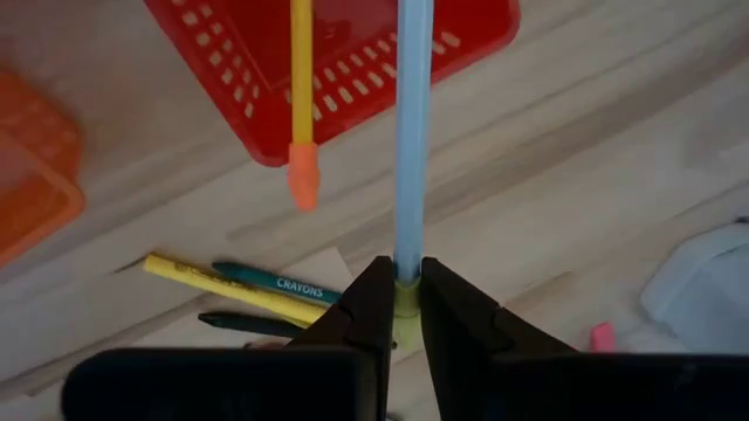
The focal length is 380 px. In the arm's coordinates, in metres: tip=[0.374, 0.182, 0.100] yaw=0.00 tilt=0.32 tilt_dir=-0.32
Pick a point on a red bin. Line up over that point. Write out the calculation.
Red bin: at (352, 59)
Spot straight below the gripper: (334, 162)
Gap right in the image: about 0.008 m
Gap up in the image: about 0.054 m
Image right, in the arm's axes = (cos(yaw), sin(yaw)) = (cos(0.00), sin(0.00)) = (1.000, 0.000)
Image up, in the arm's axes = (-sin(yaw), cos(yaw)) = (0.000, 1.000)
Move = gap right * image right + gap up * image up = 0.008 * (1.000, 0.000) + 0.054 * (0.000, 1.000) = (0.008, 0.054) m
New position = tip + move = (0.374, 0.182) + (0.008, 0.054) = (0.382, 0.236) m
Length of the move = sqrt(0.008^2 + 0.054^2) = 0.055 m
Lined up before the move (within 0.02 m)? 0.055 >= 0.02, so no
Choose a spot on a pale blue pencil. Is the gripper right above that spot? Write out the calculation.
Pale blue pencil: at (412, 130)
Spot straight below the gripper: (334, 162)
Gap right in the image: about -0.001 m
Gap up in the image: about 0.044 m
Image right, in the arm's axes = (cos(yaw), sin(yaw)) = (cos(0.00), sin(0.00)) = (1.000, 0.000)
Image up, in the arm's axes = (-sin(yaw), cos(yaw)) = (0.000, 1.000)
Move = gap right * image right + gap up * image up = -0.001 * (1.000, 0.000) + 0.044 * (0.000, 1.000) = (-0.001, 0.044) m
New position = tip + move = (0.374, 0.182) + (-0.001, 0.044) = (0.373, 0.226) m
Length of the move = sqrt((-0.001)^2 + 0.044^2) = 0.044 m
Lined up (within 0.02 m)? 0.044 >= 0.02, so no
